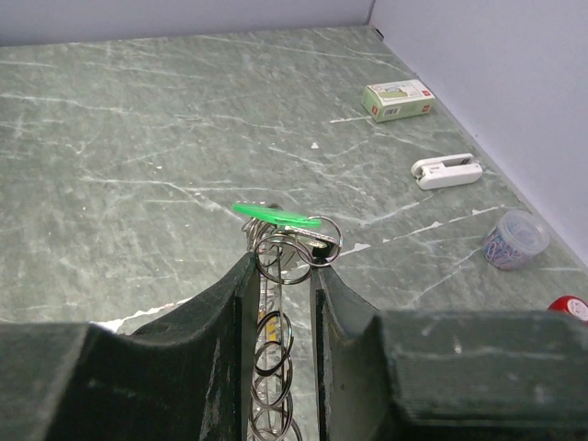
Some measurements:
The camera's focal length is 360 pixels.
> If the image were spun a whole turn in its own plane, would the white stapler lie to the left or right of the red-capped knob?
Left
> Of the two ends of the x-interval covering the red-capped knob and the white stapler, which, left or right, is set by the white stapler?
Left
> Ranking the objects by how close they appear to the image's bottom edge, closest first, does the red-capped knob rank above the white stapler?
Yes
